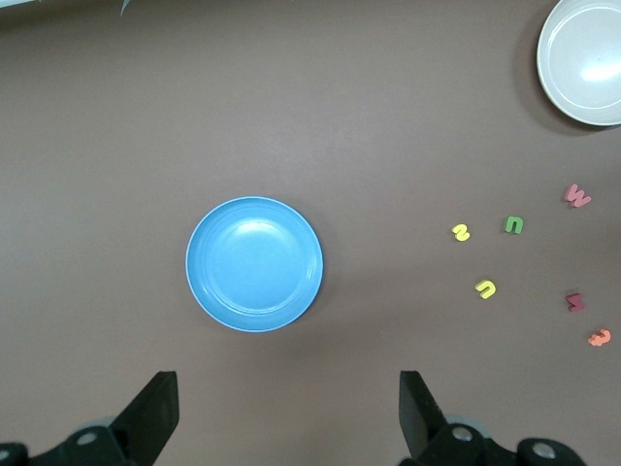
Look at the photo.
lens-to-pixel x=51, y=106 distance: 55.1 cm
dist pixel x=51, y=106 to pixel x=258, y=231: 35.8 cm
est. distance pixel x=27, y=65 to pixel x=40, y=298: 34.7 cm
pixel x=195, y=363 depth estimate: 58.2 cm
